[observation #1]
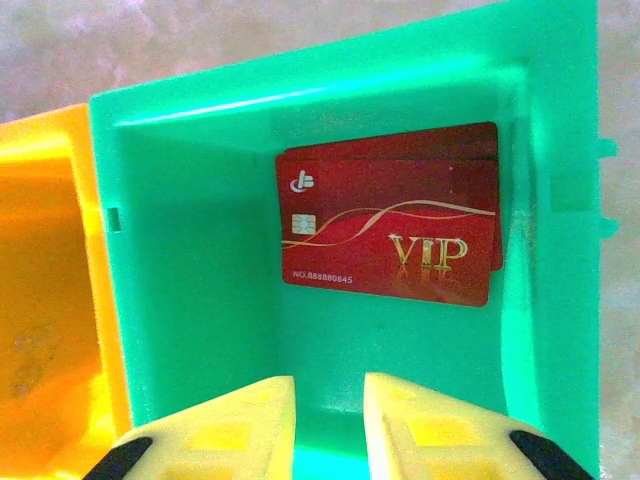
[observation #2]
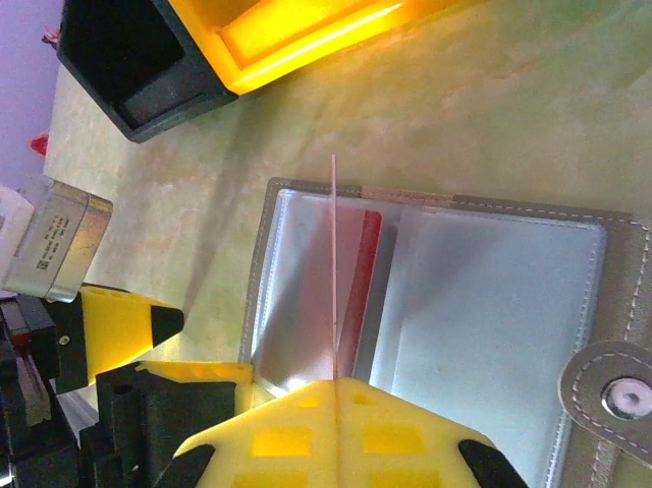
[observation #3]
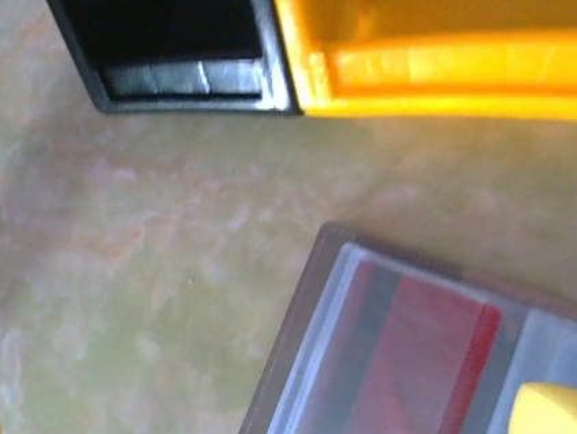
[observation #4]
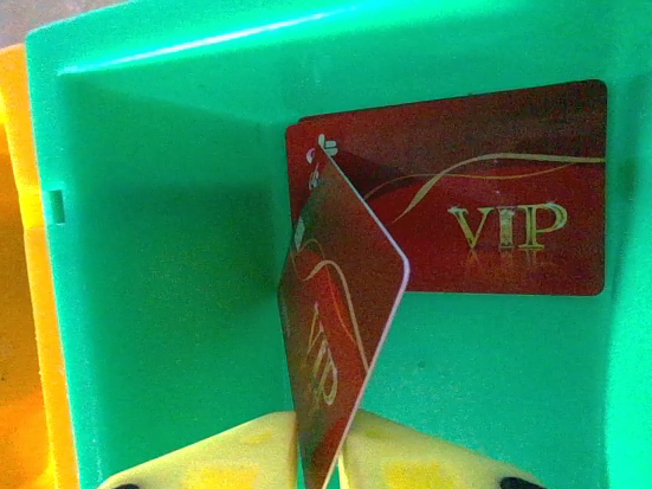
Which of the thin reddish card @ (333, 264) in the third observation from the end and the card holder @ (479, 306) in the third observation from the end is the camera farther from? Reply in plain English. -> The thin reddish card, by depth.
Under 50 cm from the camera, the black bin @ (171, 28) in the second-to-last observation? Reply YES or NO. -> YES
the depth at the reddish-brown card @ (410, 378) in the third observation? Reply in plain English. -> 19.4 cm.
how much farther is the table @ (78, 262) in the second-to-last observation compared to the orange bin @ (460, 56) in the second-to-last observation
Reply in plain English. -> Around 11.7 cm, I think.
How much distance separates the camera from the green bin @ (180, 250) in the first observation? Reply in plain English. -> The depth is 12.5 cm.
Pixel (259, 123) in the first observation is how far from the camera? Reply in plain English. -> 11.6 cm.
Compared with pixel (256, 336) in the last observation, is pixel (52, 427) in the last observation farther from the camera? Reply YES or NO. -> NO
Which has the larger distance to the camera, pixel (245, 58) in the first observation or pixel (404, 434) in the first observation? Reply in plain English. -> It would be pixel (245, 58) in the first observation.
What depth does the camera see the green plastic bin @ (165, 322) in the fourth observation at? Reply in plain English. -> It's roughly 11.0 cm from the lens.
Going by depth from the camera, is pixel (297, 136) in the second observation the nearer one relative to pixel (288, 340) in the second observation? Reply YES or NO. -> NO
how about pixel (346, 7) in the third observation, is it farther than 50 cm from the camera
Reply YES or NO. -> NO
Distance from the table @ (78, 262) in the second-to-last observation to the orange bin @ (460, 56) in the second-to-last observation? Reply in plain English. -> Approximately 22.5 cm.
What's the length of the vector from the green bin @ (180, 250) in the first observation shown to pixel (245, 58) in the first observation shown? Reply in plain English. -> Roughly 9.9 cm.
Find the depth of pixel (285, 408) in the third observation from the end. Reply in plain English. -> Roughly 7.6 cm from the viewpoint.
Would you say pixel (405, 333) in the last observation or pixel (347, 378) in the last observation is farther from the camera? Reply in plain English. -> Pixel (405, 333) in the last observation is further.
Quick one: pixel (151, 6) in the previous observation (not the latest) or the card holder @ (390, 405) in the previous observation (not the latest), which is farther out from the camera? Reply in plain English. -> It would be pixel (151, 6) in the previous observation (not the latest).
